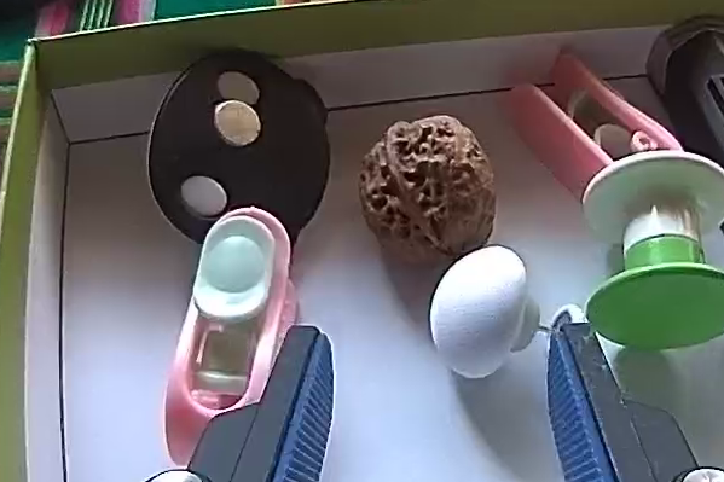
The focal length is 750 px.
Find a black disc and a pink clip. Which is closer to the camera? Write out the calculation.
Black disc: pixel (241, 96), depth ~ 15.7 cm
Pink clip: pixel (575, 123), depth ~ 18.7 cm
Compare the depths: 15.7 < 18.7
Answer: black disc
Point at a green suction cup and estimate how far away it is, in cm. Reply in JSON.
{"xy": [656, 204], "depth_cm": 15.3}
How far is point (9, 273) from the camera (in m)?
0.117
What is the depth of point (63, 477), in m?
0.123
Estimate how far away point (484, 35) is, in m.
0.182
